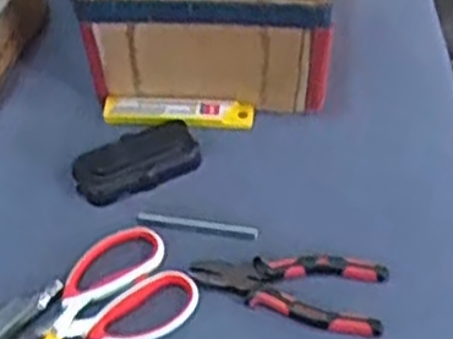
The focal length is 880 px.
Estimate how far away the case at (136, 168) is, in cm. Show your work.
Endpoints: (75, 184), (197, 140)
Physical size ≈ 11.2 cm
Size in the image = √((197 − 75)² + (184 − 140)²) = 130 px
Depth = focal length × physical size ÷ size in the image = 880 × 11.2 ÷ 130 = 75.8 cm
